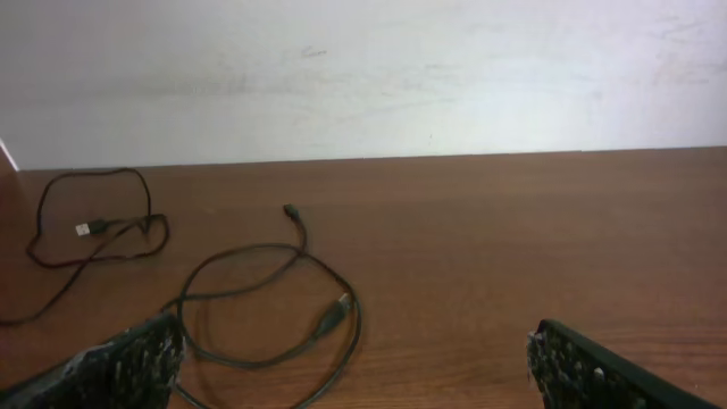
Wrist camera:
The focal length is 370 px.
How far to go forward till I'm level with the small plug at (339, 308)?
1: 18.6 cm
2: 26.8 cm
1
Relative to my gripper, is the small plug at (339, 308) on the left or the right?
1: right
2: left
2
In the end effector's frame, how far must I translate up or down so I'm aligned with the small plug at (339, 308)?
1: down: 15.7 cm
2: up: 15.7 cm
1
